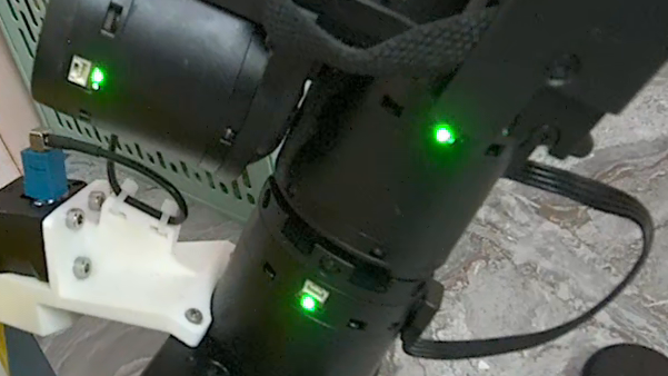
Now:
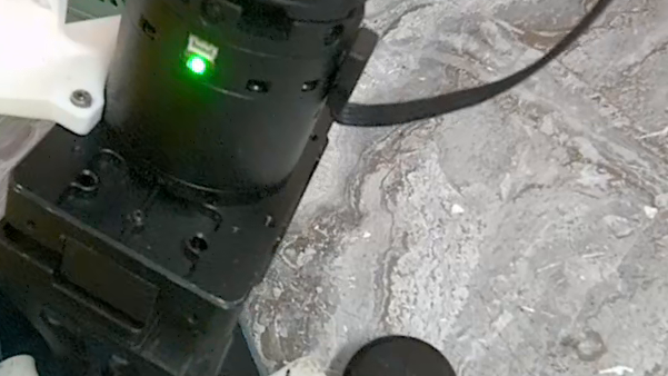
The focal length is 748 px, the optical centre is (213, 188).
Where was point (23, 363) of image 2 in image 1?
out of view
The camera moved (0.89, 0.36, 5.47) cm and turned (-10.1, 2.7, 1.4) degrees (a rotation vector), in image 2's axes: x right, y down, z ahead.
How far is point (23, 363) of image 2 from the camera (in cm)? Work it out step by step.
Match in image 1: out of view, so can't triangulate
Estimated depth ≈ 23.7 cm
